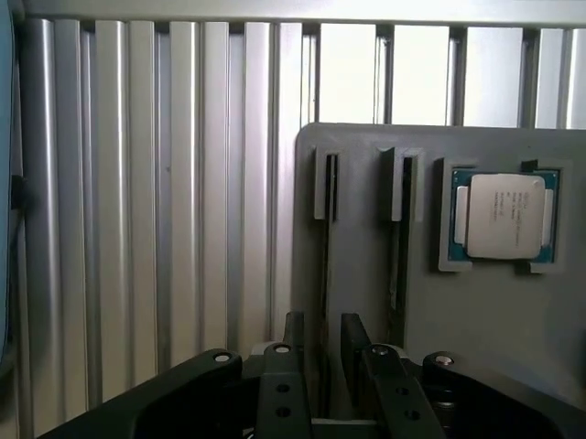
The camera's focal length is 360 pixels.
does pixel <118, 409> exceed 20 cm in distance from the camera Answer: no
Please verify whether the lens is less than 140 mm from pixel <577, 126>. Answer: no
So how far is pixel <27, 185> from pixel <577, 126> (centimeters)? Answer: about 30.9 cm
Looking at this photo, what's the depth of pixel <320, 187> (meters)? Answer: about 0.176 m
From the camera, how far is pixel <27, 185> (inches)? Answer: about 7.9 in
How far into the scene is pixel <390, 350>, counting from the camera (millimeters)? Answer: about 111 mm
